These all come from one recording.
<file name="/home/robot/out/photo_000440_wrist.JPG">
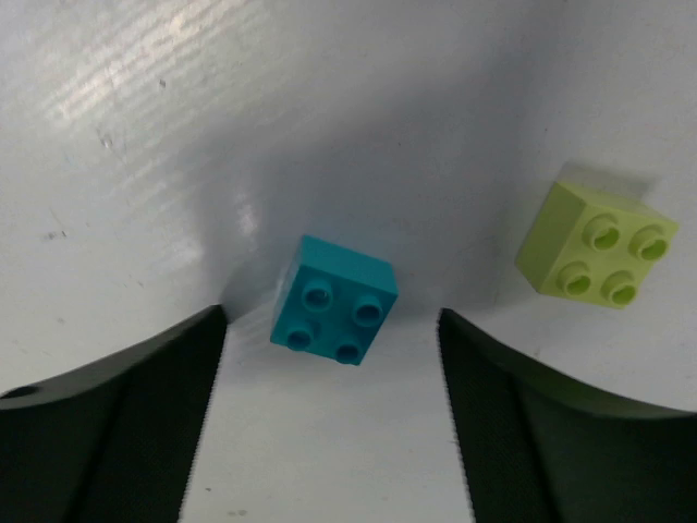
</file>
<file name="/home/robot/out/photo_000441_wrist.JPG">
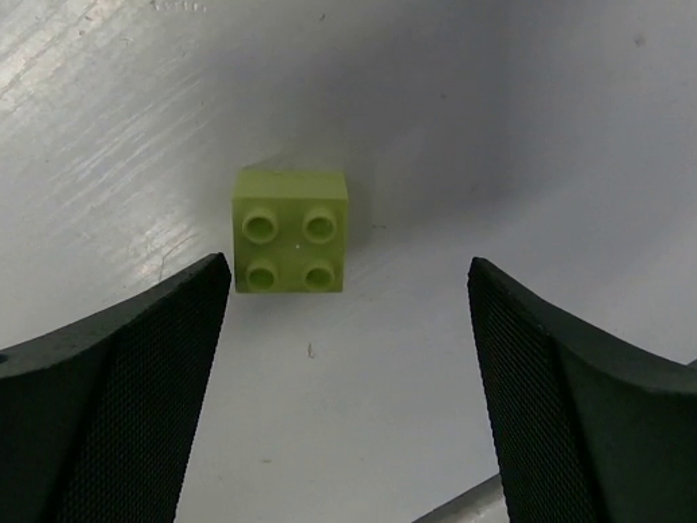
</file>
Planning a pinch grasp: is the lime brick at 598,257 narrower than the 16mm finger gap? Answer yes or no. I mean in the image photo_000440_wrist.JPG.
no
